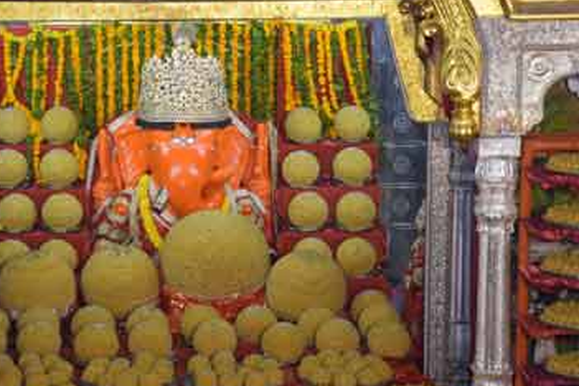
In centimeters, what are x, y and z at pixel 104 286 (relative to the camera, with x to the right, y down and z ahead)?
(-106, 54, 875)

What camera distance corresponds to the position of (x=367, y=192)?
29.8 ft

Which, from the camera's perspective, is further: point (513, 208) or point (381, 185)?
point (381, 185)

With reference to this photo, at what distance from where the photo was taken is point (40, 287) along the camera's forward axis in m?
8.71

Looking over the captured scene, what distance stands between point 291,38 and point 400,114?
0.79 metres

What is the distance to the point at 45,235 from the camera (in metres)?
8.97

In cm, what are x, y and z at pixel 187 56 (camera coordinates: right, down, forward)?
(-59, -78, 876)

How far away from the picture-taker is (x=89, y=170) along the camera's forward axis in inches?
355

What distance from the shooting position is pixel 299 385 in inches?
328

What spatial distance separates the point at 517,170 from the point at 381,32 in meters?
1.53

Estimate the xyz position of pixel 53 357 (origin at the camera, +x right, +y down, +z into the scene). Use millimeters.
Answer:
(-1293, 901, 8332)

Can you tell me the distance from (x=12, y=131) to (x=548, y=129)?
3.05m

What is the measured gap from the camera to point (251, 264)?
29.0 feet

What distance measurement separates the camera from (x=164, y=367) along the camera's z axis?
8.27 m

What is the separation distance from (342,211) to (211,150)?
0.85 meters

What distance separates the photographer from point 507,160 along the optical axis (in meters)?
7.78

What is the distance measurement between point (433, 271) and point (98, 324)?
1.93m

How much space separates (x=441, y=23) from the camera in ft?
25.9

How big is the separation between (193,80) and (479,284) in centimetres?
208
